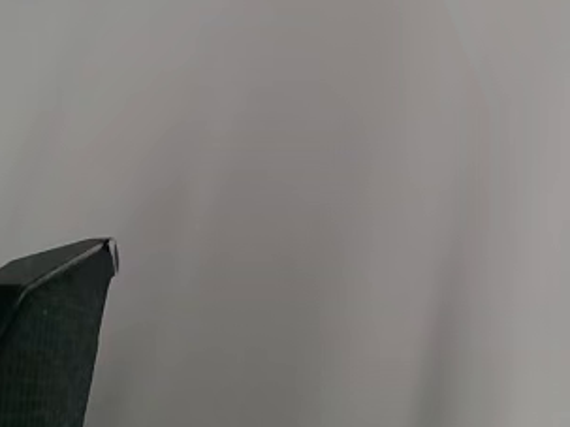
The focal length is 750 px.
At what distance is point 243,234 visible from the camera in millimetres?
198

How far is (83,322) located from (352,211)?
118mm

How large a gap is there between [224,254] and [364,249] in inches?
1.43

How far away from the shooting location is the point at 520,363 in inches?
7.00

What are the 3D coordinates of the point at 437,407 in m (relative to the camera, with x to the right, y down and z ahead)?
(0.036, 0.046, 0.176)

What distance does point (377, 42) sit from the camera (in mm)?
220

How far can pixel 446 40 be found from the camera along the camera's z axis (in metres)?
0.219

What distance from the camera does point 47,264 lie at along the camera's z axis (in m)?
0.087

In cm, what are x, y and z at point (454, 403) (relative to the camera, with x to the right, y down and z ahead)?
(4.0, 4.5, 17.6)

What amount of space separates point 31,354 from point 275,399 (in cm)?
11.2

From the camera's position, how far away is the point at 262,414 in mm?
178

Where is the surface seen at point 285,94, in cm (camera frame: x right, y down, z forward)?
(0.0, -3.4, 21.5)

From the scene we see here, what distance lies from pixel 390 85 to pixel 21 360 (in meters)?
0.161

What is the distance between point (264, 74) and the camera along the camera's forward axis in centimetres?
21.8

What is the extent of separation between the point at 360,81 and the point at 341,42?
1.5cm

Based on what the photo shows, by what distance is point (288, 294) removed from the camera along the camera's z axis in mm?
191

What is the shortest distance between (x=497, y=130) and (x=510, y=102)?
1.0 cm

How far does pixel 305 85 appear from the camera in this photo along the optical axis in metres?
0.216
